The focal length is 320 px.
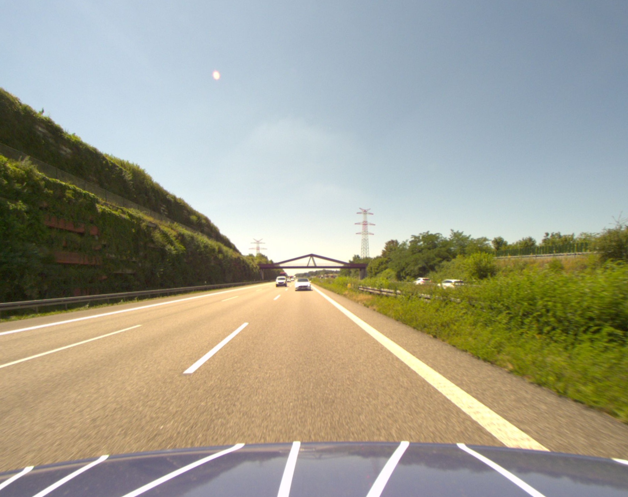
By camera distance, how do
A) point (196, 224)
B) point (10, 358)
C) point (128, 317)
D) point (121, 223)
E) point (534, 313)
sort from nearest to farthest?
1. point (534, 313)
2. point (10, 358)
3. point (128, 317)
4. point (121, 223)
5. point (196, 224)

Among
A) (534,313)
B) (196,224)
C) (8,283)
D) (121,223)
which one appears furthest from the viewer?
(196,224)

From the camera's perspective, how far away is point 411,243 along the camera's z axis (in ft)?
264

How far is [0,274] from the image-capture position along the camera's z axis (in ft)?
52.4

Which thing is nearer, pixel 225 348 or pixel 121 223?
pixel 225 348

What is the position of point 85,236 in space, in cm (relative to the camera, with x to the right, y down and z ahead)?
(-1794, -88, 2427)

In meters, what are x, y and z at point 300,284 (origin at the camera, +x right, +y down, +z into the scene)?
(-1.70, 4.23, 36.10)

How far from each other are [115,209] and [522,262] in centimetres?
5125

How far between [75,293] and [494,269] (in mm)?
49748

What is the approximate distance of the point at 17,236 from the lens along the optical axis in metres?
17.6

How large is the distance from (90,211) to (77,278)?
6.44m

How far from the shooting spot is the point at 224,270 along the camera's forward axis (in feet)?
213

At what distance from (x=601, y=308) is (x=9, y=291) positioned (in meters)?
24.1

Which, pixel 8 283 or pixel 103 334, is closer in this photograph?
pixel 103 334

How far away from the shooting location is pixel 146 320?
12.7m

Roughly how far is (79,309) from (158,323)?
10.3m

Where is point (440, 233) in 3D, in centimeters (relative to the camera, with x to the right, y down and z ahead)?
(2900, -314, 7669)

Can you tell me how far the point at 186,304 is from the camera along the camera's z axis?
67.4ft

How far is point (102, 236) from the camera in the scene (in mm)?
26333

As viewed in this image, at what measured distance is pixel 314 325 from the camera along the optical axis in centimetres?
1058

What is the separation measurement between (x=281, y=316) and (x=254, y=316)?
1178mm

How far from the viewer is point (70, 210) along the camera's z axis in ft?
75.8

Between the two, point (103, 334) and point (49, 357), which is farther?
point (103, 334)
